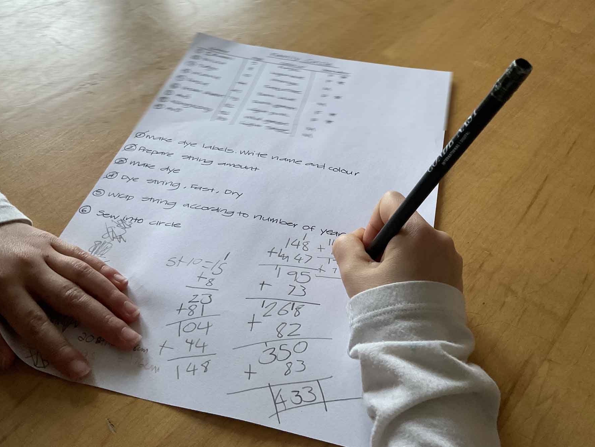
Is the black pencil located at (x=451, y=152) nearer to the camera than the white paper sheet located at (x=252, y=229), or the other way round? The black pencil sits closer.
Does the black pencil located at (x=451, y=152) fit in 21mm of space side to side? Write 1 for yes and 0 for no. 1
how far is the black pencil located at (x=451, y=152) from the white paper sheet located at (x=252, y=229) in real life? 143mm or so.
